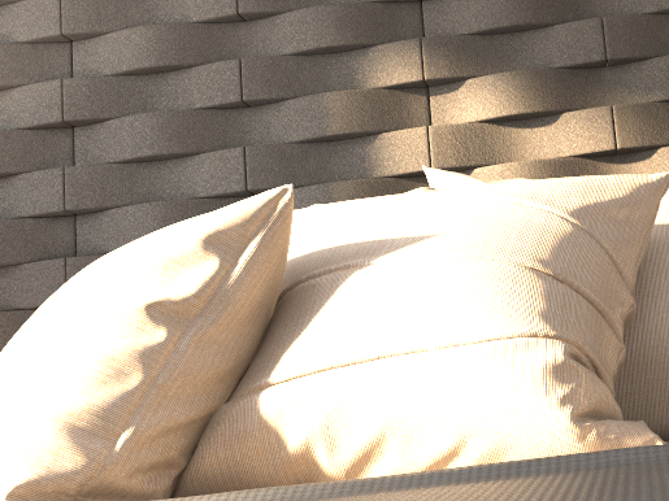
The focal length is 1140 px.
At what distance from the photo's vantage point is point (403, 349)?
1.35 m

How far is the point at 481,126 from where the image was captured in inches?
96.7

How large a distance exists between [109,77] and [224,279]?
4.47 ft

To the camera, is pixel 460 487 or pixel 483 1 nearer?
pixel 460 487

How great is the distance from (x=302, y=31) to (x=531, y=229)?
124 centimetres

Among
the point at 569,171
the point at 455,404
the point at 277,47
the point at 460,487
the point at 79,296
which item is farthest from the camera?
the point at 277,47

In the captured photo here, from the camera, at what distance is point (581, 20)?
2.41 metres

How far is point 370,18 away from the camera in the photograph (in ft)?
8.35

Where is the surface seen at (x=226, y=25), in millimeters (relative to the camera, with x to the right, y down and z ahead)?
(-237, -507, 2653)

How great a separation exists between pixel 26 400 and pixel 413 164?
124cm

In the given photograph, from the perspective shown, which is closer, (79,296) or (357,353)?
(357,353)

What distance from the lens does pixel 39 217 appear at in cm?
271

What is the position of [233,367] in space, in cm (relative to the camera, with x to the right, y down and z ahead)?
(-12, 14, 146)

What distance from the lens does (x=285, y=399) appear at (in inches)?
55.0

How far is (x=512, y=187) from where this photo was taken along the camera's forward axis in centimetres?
156

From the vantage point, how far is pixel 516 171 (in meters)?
2.40

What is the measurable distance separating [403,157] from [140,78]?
63cm

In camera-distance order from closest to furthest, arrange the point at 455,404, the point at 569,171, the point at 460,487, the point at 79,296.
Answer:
the point at 460,487
the point at 455,404
the point at 79,296
the point at 569,171

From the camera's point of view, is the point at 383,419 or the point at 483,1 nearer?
the point at 383,419

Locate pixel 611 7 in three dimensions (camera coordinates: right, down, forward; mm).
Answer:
(597, -534, 2430)

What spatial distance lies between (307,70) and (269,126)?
15 centimetres

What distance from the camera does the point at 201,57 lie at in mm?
2639

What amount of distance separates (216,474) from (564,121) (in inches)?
50.3
